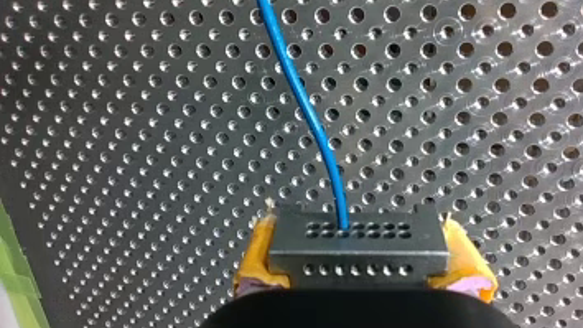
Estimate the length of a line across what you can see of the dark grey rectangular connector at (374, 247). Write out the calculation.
Real size ≈ 4.0 cm
Endpoints: (270, 247), (447, 247)
Size in pixels = 447 − 270 = 177 px
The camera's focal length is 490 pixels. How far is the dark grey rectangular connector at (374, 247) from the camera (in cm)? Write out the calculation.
Distance from the camera = focal length × real size ÷ size in pixels = 490 × 4.0 ÷ 177 = 11.1 cm
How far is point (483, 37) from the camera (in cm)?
26.7
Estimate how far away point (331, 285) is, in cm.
11.5
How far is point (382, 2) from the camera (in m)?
0.271
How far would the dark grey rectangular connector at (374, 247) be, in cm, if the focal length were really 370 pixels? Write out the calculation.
Distance from the camera = focal length × real size ÷ size in pixels = 370 × 4.0 ÷ 177 = 8.4 cm
